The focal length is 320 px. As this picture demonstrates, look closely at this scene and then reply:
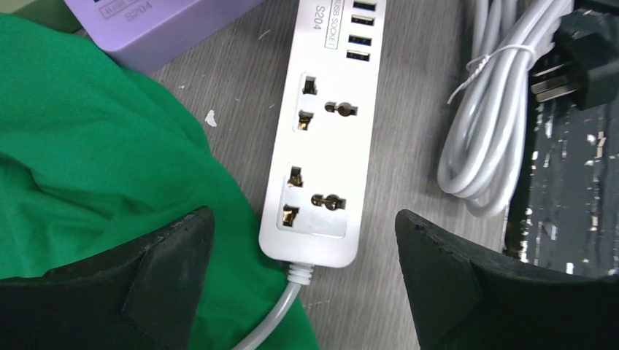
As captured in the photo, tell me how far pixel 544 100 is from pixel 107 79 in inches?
9.87

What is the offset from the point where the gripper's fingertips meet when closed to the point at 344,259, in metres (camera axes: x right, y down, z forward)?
(0.020, 0.022, 0.002)

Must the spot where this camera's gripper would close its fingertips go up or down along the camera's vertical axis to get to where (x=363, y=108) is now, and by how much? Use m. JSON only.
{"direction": "up", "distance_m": 0.054}

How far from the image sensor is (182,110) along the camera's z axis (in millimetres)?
182

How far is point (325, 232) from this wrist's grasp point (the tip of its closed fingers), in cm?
1.4

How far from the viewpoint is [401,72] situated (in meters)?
0.20

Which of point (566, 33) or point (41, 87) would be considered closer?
point (41, 87)

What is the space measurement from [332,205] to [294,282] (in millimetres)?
45

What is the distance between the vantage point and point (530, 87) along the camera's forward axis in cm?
20.5

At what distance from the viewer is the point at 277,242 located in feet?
0.49

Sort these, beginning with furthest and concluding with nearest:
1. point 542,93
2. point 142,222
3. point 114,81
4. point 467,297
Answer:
point 542,93 → point 114,81 → point 142,222 → point 467,297

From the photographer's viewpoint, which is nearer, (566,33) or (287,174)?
(287,174)

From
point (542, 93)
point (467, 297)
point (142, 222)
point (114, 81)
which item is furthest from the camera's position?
point (542, 93)

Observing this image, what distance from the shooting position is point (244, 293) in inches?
6.10

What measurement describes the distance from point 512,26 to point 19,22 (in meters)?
0.27

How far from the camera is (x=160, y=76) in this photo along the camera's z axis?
19.3 cm

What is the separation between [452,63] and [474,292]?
17.3cm

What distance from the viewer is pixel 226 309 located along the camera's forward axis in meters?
0.15

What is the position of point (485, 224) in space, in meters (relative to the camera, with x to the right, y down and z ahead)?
(0.108, 0.029, 0.191)

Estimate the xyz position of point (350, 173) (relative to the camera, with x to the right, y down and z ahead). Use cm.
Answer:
(2.0, -0.2, 15.9)

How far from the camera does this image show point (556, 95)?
0.19 m

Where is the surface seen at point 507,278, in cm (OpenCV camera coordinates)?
(4.2, 2.1, 6.6)

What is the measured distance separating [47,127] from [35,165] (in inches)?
0.71

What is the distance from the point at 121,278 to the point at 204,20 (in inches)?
6.32

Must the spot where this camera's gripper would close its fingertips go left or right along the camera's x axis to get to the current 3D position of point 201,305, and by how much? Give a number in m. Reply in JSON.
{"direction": "left", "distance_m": 0.048}

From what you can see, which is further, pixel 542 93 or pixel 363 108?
pixel 542 93

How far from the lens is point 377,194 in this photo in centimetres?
19.0
